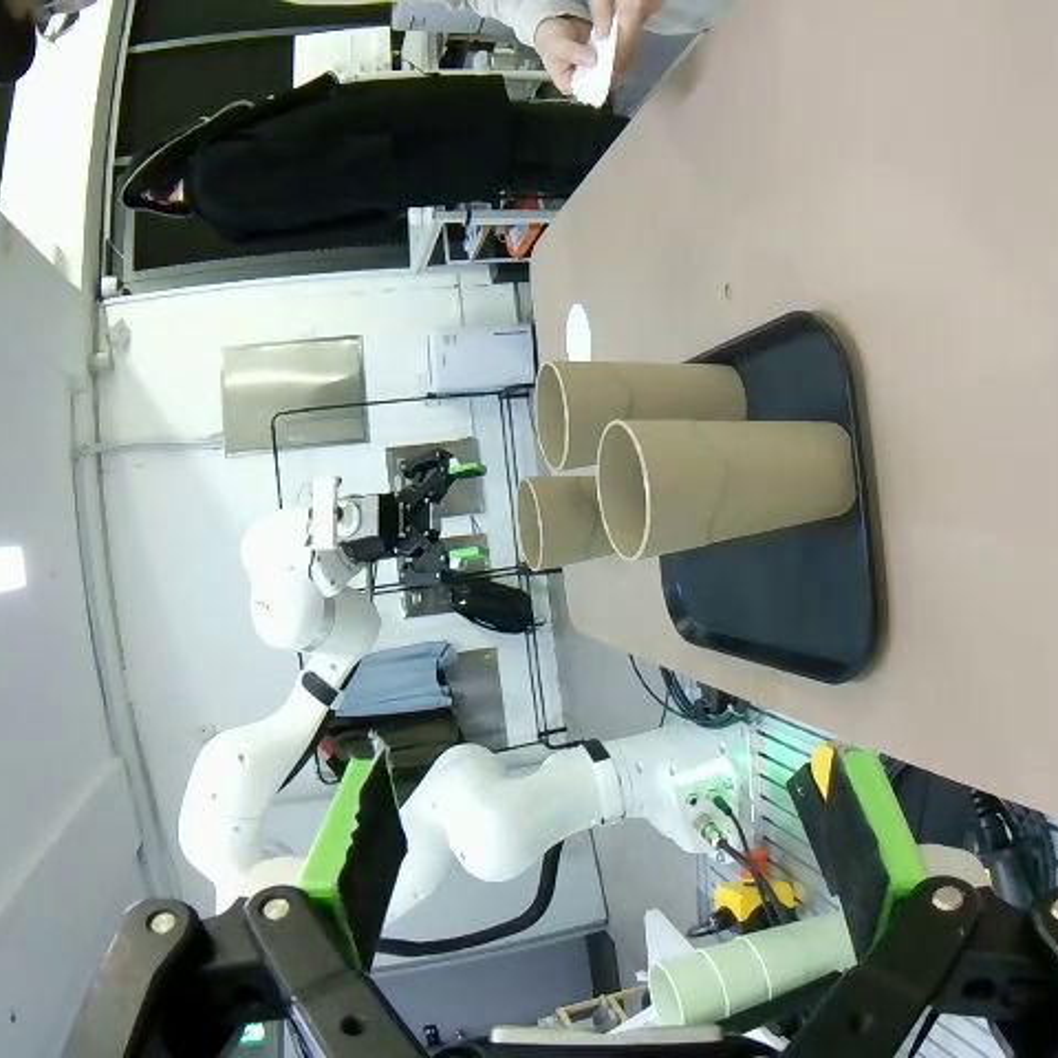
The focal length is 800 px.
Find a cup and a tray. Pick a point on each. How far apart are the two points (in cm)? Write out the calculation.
Cup: pixel (578, 397), depth ≈ 57.1 cm
Tray: pixel (783, 600), depth ≈ 62.3 cm
Offset across the image ≈ 22.0 cm
Depth offset = 62.3 - 57.1 = 5.2 cm
Straight-line distance = sqrt(offset across the image^2 + depth offset^2) = sqrt(22.0^2 + 5.2^2) = 22.6 cm
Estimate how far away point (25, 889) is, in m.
2.325
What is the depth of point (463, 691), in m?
4.381
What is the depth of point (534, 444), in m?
4.469
